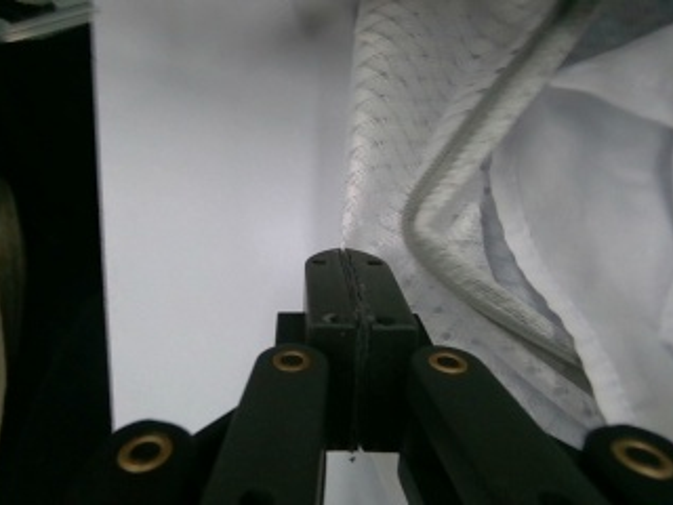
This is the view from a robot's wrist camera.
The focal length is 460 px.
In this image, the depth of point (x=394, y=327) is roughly 3.0 in.
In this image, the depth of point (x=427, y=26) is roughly 5.7 in.
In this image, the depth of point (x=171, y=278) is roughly 5.0 in.
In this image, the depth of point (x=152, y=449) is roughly 2.2 in.
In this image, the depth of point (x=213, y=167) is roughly 5.4 in.
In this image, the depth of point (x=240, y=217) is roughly 5.2 in.
